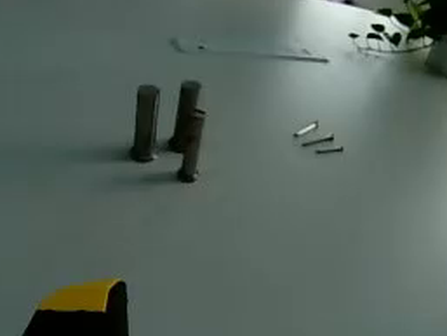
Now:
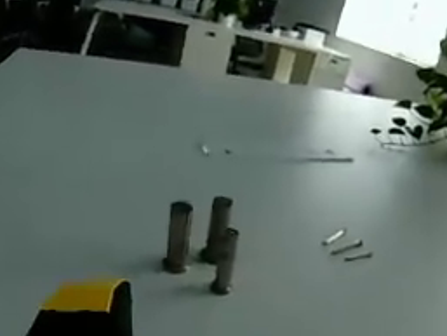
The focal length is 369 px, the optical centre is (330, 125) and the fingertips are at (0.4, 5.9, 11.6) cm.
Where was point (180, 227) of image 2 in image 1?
[147, 114]
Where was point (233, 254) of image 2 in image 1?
[199, 138]
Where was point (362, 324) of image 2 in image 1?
[329, 214]
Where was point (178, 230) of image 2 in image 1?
[145, 118]
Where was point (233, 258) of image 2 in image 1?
[200, 142]
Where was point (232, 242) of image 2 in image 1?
[199, 125]
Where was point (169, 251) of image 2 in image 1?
[136, 140]
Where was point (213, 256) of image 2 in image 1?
[180, 144]
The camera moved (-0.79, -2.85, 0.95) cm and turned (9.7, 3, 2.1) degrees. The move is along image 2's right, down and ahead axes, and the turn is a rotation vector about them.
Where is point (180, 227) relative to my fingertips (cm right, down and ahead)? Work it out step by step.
In image 1: (147, 114)
Lens distortion: too large to triangulate
Depth: about 27.7 cm
Right of the camera: about -12.4 cm
Down from the camera: about 8.3 cm
From the fingertips = (right, down, depth) - fingertips = (-12.4, 8.3, 27.7) - (0.4, 5.9, 11.6) = (-12.8, 2.4, 16.1) cm
Is that point where the fingertips would close? no
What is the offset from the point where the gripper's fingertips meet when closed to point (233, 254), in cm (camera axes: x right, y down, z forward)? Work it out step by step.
In image 1: (199, 138)
Lens distortion: too large to triangulate
Depth: about 28.3 cm
Right of the camera: about -8.0 cm
Down from the camera: about 10.6 cm
From the fingertips = (right, down, depth) - fingertips = (-8.0, 10.6, 28.3) - (0.4, 5.9, 11.6) = (-8.4, 4.7, 16.7) cm
Is that point where the fingertips would close? no
